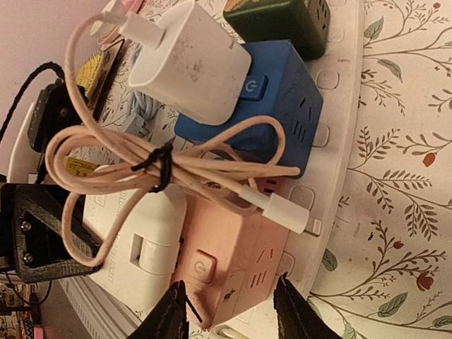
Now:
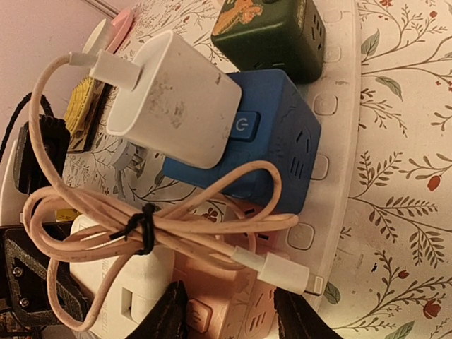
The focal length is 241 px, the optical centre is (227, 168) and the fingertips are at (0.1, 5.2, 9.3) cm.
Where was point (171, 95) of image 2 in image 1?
[191, 53]
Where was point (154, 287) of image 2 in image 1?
[165, 231]
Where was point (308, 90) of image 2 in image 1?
[312, 65]
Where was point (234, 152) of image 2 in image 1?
[243, 111]
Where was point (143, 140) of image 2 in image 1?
[164, 91]
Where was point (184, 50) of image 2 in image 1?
[204, 17]
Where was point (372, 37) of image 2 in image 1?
[376, 23]
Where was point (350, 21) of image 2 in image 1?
[354, 5]
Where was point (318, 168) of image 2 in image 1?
[319, 136]
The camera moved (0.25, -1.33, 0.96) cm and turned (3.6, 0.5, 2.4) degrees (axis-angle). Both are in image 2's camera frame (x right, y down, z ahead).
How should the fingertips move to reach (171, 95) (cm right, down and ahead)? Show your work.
Match in image 1: (191, 53)
Lens distortion: too large to triangulate
Estimated depth ≈ 7.7 cm
Right of the camera = (x - centre x) * depth / focal length = (171 - 227) * 7.7 / 241 = -1.8 cm
Down from the camera = (y - centre y) * depth / focal length = (95 - 168) * 7.7 / 241 = -2.3 cm
Offset = (right, down, depth) - fingertips = (-1.8, -2.3, 7.7) - (0.1, 5.2, 9.3) = (-1.9, -7.5, -1.6) cm
Between the fingers? no
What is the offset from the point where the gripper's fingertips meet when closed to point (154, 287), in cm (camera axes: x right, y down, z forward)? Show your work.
Match in image 1: (165, 231)
Lens distortion: too large to triangulate
Estimated depth ≈ 8.0 cm
Right of the camera ≈ -2.7 cm
Down from the camera ≈ 4.5 cm
Offset = (right, down, depth) - fingertips = (-2.7, 4.5, 8.0) - (0.1, 5.2, 9.3) = (-2.8, -0.7, -1.3) cm
Between the fingers? maybe
